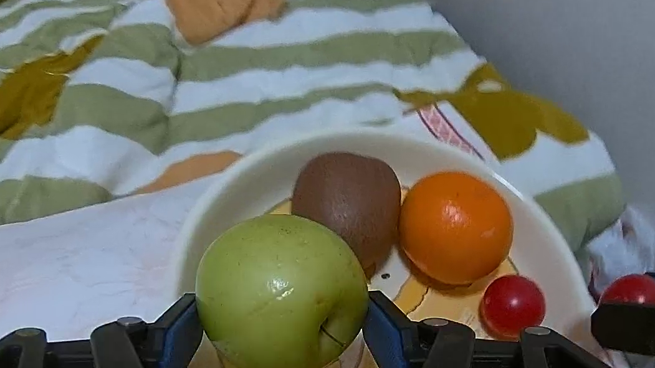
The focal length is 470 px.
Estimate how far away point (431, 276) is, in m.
0.215
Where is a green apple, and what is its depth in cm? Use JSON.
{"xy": [282, 287], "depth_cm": 12.5}
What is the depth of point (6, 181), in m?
0.433
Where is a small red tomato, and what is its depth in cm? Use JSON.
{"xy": [513, 304], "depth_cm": 19.4}
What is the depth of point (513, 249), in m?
0.233
